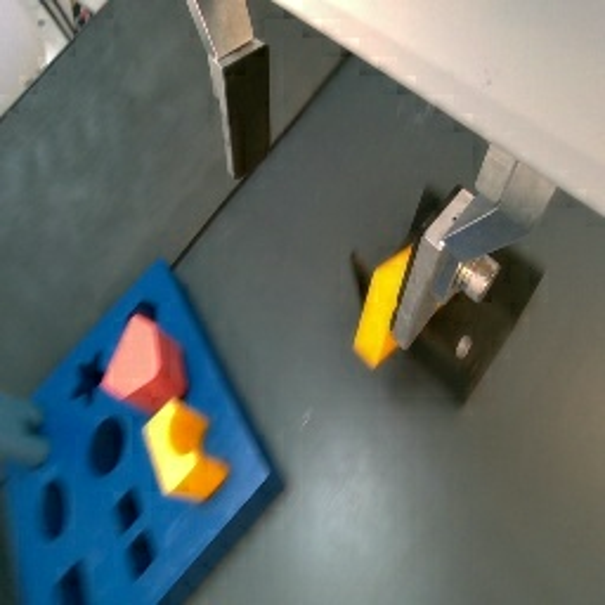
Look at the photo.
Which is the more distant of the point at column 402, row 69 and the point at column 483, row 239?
the point at column 483, row 239
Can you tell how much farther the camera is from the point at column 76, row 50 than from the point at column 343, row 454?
6.8 cm
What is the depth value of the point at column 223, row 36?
13.5 cm
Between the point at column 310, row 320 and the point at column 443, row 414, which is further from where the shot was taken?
the point at column 310, row 320
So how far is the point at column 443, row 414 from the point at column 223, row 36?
28.7 cm
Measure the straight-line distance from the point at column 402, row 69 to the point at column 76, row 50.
46.0 cm
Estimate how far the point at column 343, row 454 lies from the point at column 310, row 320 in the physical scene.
11.0 cm
